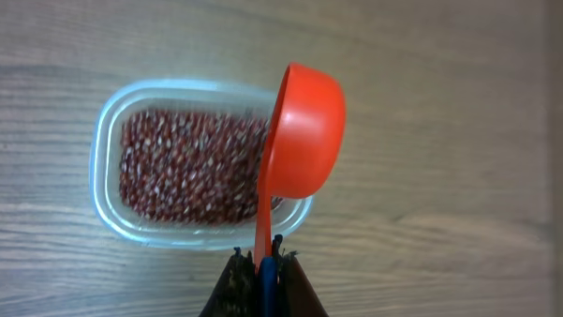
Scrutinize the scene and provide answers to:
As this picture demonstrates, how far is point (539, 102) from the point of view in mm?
447

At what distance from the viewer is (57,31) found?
256 millimetres

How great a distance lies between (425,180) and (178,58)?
0.31 m

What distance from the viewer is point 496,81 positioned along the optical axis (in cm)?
42.2

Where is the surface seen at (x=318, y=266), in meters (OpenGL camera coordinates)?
(0.038, -0.113, -0.317)

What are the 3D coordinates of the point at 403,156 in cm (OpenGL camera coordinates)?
(14.3, 0.3, -36.2)

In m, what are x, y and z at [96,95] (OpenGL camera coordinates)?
(-0.163, 0.056, -0.262)

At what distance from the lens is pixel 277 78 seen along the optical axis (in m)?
0.32

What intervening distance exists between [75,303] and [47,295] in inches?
0.86

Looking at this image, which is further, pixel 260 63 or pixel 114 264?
pixel 260 63

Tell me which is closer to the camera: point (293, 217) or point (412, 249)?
point (293, 217)

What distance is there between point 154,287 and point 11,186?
143 mm

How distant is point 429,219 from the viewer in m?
0.37

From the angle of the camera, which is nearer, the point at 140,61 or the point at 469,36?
the point at 140,61

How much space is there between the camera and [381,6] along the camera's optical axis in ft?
1.21

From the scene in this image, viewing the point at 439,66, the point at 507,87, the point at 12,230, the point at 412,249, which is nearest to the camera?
the point at 12,230

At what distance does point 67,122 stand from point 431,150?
387 millimetres

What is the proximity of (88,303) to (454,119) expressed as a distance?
0.44m

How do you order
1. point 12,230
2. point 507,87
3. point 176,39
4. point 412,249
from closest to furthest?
point 12,230 → point 176,39 → point 412,249 → point 507,87

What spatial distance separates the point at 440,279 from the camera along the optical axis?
0.37 m

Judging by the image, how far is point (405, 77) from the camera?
0.37 metres

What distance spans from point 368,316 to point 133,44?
36.6 centimetres

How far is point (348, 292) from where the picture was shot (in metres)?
0.33
